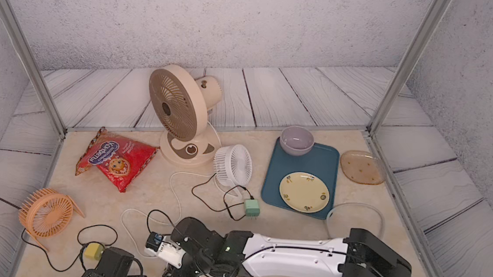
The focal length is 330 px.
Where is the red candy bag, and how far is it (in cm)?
(123, 161), 106.1 cm
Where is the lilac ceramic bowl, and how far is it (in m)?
(295, 141), 1.153 m
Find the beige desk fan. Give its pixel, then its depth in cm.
(184, 103), 92.4 cm
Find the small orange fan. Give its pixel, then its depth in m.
(45, 213), 0.895 m
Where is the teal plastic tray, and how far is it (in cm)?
(321, 160), 114.0 cm
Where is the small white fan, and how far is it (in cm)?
(233, 164), 98.5 cm
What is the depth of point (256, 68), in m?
1.08
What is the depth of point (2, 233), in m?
0.91
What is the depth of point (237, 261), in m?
0.58
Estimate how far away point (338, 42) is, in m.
1.01
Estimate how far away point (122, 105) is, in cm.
120.0
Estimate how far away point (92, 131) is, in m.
1.24
